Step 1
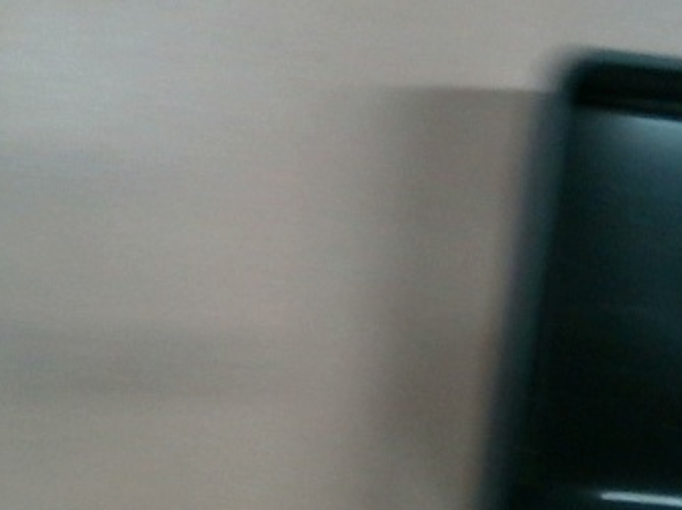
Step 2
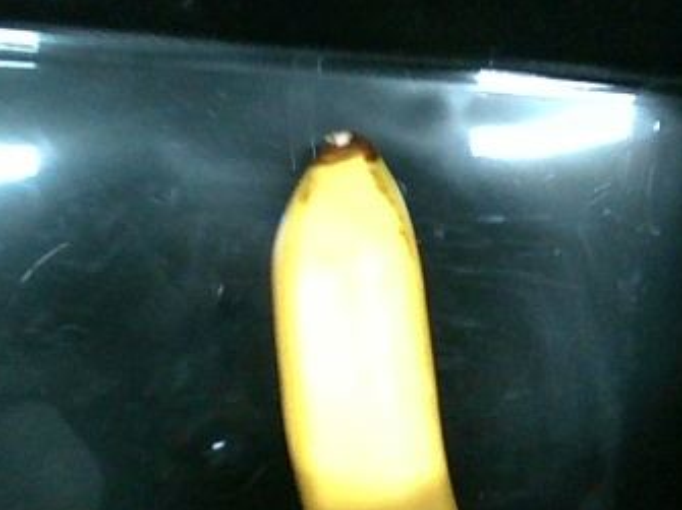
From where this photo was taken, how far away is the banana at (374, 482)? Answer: 6.9 in.
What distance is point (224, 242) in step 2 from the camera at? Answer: 8.3 in.
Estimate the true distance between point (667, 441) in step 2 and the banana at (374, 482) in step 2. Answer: 3.8 in.
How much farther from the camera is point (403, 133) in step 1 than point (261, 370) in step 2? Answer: 5.3 in.
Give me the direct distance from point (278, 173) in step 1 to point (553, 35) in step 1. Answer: 5.3 in.
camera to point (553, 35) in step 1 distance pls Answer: 13.1 in.
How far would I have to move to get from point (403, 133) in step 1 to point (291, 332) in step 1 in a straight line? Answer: 4.1 in.
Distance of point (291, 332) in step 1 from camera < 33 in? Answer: Yes.
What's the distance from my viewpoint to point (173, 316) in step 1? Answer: 14.7 in.
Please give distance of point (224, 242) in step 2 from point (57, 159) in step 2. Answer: 1.9 in.
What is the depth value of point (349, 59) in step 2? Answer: 8.2 in.
